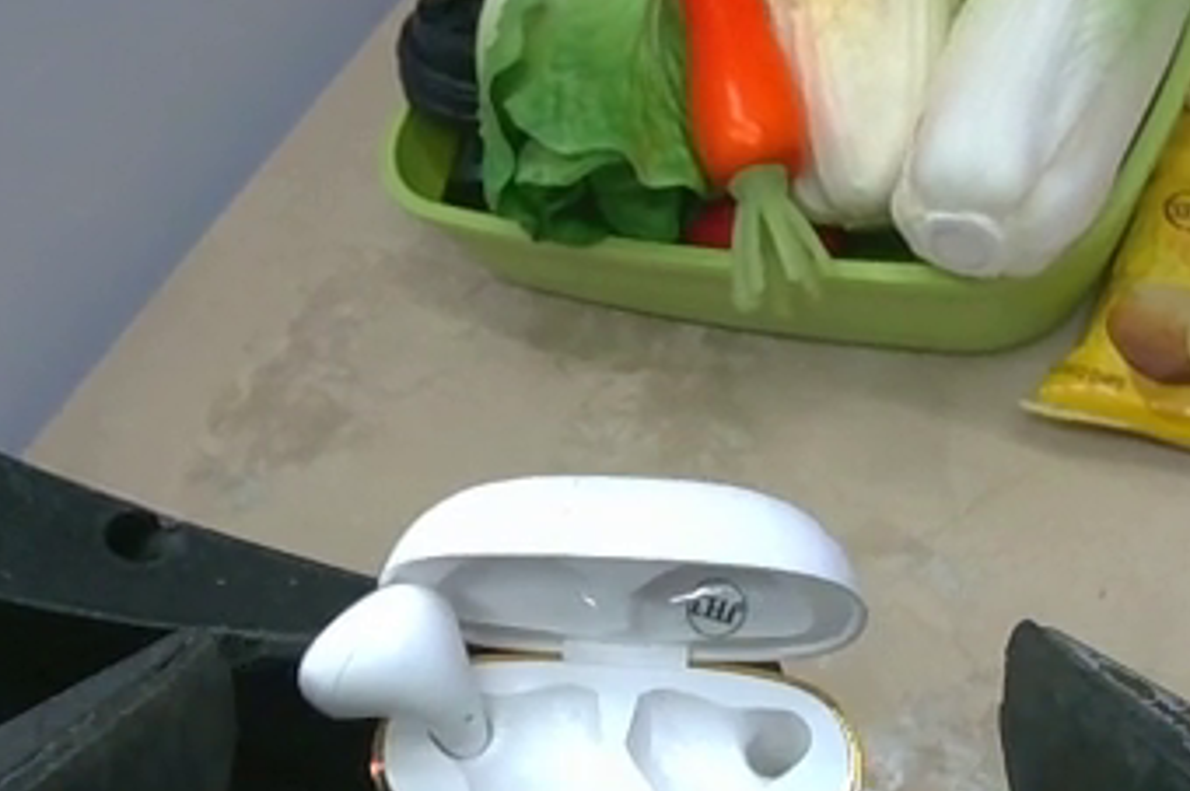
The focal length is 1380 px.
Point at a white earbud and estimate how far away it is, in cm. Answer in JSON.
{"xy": [390, 656], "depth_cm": 14.4}
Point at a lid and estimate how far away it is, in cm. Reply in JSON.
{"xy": [691, 568], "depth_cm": 14.6}
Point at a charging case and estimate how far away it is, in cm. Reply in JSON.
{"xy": [631, 610], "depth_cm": 15.3}
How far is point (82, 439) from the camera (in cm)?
73.8
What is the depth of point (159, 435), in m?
0.719
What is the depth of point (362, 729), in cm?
17.7
